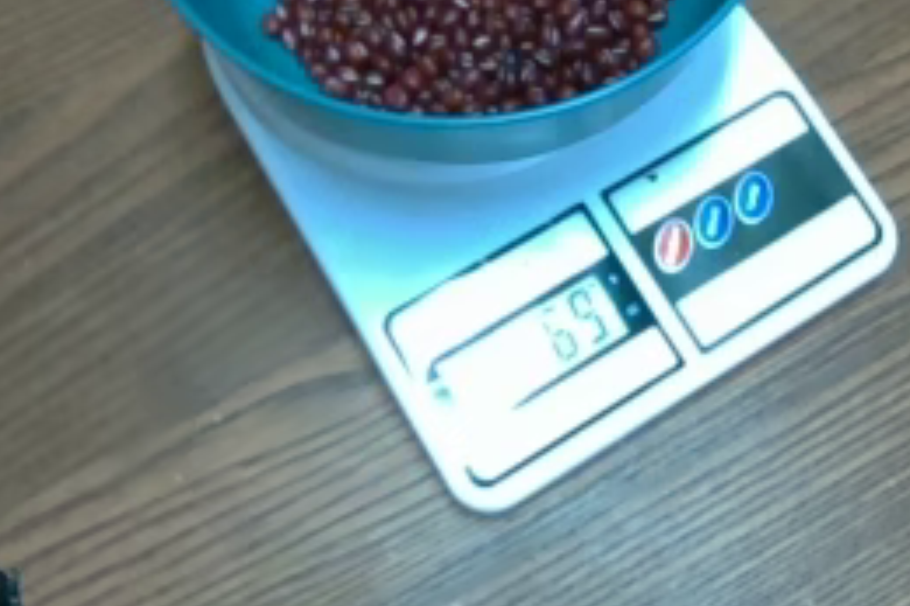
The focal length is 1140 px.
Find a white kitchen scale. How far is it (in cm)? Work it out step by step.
Location: (565, 281)
Edges: (338, 291), (772, 42)
Apparent size = sqrt((772 - 338)^2 + (291 - 42)^2) = 500 px
Actual size: about 15.1 cm
Depth = focal length * actual size / apparent size = 1140 * 15.1 / 500 = 34.4 cm
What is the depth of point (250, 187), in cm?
35.5
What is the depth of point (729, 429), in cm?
33.4
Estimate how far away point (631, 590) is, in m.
0.32
